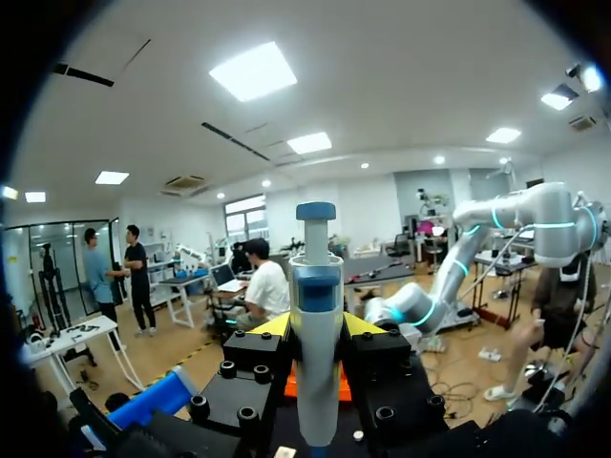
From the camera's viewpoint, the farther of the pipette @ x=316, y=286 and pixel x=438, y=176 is pixel x=438, y=176.
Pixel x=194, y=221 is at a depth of 4.99 m.
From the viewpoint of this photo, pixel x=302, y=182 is 5.25 m away.
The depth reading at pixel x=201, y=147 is 2.35 m.
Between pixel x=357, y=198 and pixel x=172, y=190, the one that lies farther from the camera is pixel x=357, y=198.
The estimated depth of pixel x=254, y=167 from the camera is 3.72 m.
